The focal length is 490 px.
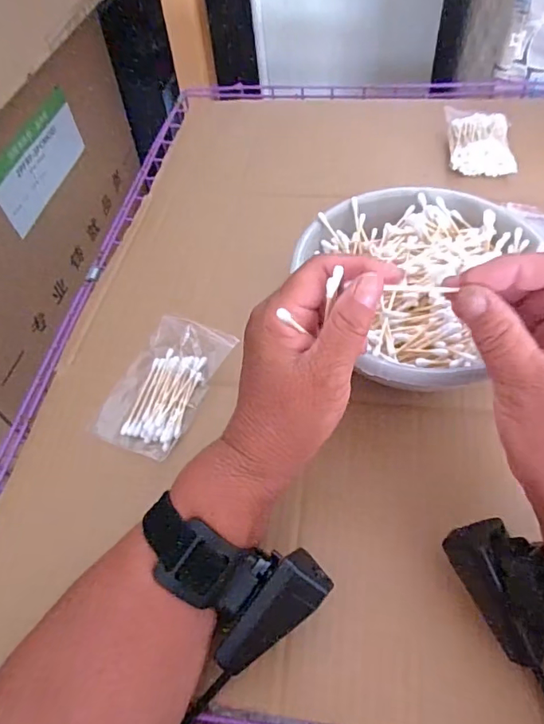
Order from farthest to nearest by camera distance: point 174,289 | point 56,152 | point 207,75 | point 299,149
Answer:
point 207,75 > point 56,152 > point 299,149 > point 174,289

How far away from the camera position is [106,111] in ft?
3.59

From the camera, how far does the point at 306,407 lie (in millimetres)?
249

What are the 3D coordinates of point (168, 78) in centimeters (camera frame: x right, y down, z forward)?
(-24.2, -66.4, 117.3)

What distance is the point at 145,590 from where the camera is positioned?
24.7cm

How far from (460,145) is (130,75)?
3.022 feet

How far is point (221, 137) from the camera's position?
2.010ft

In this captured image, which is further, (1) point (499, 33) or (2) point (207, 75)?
(2) point (207, 75)

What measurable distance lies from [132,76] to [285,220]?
2.811 ft

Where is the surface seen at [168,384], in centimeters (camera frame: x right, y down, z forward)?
(-8.0, 1.8, 38.3)

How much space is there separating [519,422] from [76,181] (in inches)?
39.00

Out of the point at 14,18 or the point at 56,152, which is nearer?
the point at 14,18

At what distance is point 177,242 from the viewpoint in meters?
0.50

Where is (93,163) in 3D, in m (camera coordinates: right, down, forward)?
(-0.374, -0.416, 1.048)

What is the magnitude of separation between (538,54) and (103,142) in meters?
0.85

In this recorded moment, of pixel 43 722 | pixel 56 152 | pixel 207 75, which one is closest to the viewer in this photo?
pixel 43 722

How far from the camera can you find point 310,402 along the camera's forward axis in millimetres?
249

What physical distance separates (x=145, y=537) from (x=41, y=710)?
3.45 inches

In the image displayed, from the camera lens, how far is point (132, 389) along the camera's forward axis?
38.2 centimetres

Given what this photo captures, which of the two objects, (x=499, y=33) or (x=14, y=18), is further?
(x=14, y=18)

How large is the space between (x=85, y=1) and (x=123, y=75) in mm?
278

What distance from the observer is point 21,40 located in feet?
2.40

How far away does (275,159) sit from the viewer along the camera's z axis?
588 mm
